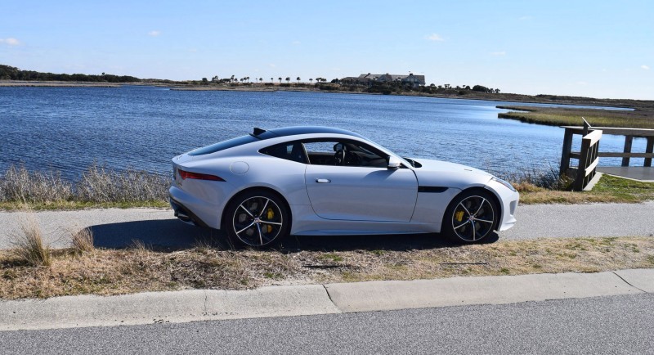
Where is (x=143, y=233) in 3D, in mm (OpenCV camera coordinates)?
(-2284, 697, 7418)

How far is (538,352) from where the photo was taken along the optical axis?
4.34 metres

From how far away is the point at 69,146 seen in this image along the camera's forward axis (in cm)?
2614

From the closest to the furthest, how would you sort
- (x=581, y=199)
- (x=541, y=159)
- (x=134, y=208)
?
1. (x=134, y=208)
2. (x=581, y=199)
3. (x=541, y=159)

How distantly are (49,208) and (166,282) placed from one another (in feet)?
14.9

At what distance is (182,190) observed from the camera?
691cm

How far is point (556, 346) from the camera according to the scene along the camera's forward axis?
176 inches

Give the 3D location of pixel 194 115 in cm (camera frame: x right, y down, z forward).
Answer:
(-1158, -541, 5228)

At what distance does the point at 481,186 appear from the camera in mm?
7383

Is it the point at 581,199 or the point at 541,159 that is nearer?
the point at 581,199

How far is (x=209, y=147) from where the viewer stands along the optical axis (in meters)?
7.30

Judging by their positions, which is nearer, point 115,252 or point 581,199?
point 115,252

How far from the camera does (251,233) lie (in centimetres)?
672

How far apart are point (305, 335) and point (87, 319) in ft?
5.52

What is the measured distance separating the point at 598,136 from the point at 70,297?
523 inches

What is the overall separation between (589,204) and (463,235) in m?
4.42

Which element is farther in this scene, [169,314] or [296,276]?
[296,276]

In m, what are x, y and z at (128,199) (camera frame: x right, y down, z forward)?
(-3.80, 0.42, 11.44)

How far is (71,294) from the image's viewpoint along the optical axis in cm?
494

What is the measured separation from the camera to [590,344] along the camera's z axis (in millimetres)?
4508

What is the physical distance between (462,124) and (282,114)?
18167 millimetres

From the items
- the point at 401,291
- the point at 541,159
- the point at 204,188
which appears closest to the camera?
the point at 401,291

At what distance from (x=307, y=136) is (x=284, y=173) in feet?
2.05
